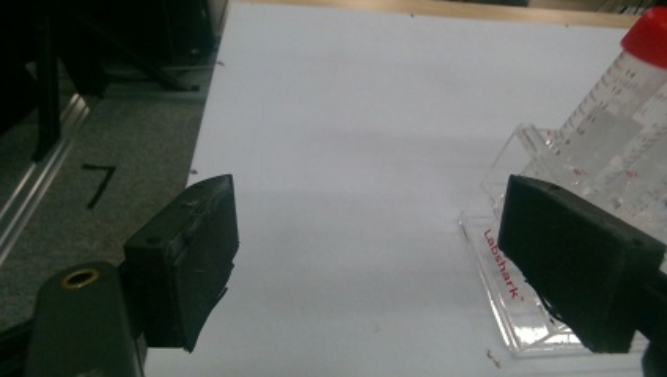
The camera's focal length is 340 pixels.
Prompt: Estimate the camera's range to the red-capped tube near (x=622, y=87). In centimetres, please. Roughly is fine. Answer in JSON.
Response: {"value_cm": 12}

Prompt: Estimate the camera's range to point (x=551, y=341). In centimetres, please. Roughly is fine. Answer in JSON.
Response: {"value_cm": 16}

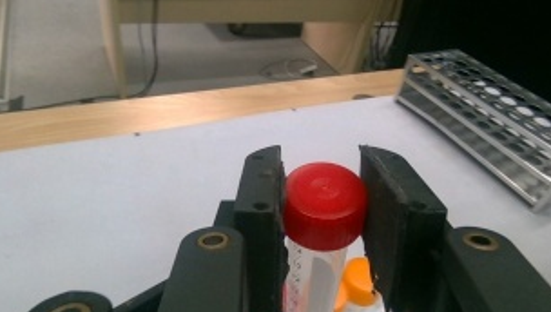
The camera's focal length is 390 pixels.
Prompt: Estimate the camera's range to point (x=466, y=262). In centimetres, please. Roughly is fine. Answer in JSON.
Response: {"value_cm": 7}

Prompt: Estimate the camera's range to point (x=138, y=263). In centimetres, please. Roughly is fine. Answer in JSON.
Response: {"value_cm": 31}

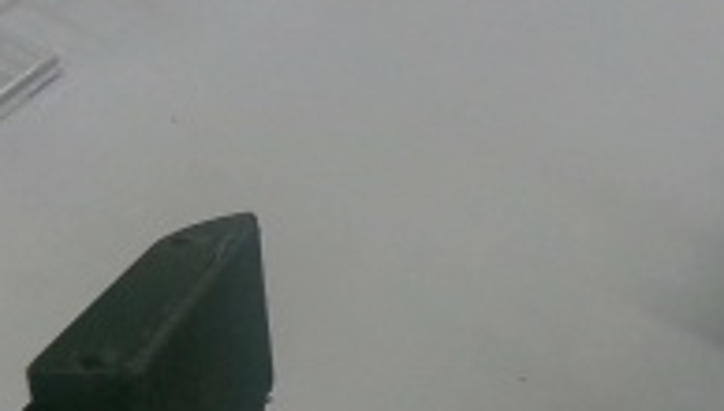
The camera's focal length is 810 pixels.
Prompt: Estimate the camera's range to point (x=371, y=76). In centimetres, please. Roughly is fine. Answer in JSON.
Response: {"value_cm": 29}

Prompt: Estimate the camera's range to point (x=636, y=20). In centimetres, please. Roughly is fine. Answer in JSON.
Response: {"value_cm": 28}

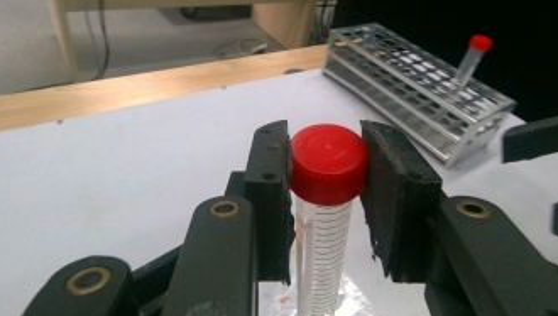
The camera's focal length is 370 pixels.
Prompt: Estimate the camera's range to the metal rack near (x=420, y=92). In centimetres, please. Roughly is fine. Answer in JSON.
Response: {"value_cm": 47}

Prompt: Estimate the camera's range to point (x=48, y=262). In centimetres, please. Roughly is fine. Answer in JSON.
Response: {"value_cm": 28}

